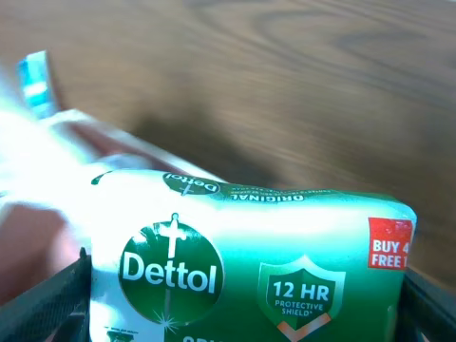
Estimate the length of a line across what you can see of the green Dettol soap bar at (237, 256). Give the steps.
True size ~ 7.7 cm
Edges: (92, 256), (407, 256)
Apparent size = 407 - 92 = 315 px
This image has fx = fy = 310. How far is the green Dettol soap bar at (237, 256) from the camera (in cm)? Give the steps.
Distance = focal length * true size / apparent size = 310 * 7.7 / 315 = 7.6 cm
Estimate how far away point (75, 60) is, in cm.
40.7
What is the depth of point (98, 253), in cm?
7.7
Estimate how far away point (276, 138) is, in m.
0.343
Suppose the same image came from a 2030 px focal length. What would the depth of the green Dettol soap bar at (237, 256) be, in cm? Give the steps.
Distance = focal length * true size / apparent size = 2030 * 7.7 / 315 = 49.6 cm
